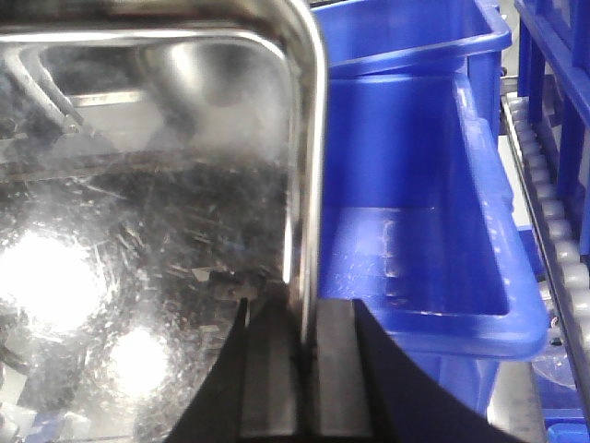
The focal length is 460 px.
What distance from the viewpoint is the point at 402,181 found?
1.900 ft

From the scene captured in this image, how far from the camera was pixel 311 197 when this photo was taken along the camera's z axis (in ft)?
0.40

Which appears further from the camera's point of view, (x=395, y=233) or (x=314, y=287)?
(x=395, y=233)

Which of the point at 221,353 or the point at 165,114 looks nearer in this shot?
the point at 221,353

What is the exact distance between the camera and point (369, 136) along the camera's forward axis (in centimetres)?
55.1

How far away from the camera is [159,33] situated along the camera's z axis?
16.2 cm

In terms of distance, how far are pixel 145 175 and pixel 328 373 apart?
106 millimetres

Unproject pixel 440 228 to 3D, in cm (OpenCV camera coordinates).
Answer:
(17.4, 2.6, 54.7)

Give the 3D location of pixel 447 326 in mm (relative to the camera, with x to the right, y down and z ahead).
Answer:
(74, 58, 224)

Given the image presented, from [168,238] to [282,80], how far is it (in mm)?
68

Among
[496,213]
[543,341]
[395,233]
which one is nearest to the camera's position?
[543,341]

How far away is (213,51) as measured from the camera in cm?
15.7

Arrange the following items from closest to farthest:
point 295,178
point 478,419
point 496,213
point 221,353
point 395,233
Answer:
point 478,419, point 221,353, point 295,178, point 496,213, point 395,233

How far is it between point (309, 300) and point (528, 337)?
0.15 meters

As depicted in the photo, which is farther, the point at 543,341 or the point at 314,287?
the point at 543,341

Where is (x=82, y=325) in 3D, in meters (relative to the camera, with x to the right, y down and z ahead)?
(-0.076, 0.043, 0.166)

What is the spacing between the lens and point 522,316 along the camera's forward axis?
0.712 feet

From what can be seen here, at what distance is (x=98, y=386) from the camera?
0.16m

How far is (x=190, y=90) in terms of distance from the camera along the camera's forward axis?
0.530ft

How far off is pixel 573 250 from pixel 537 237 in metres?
0.06

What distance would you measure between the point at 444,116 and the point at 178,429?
18.90 inches

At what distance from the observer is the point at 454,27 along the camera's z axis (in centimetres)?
70.8
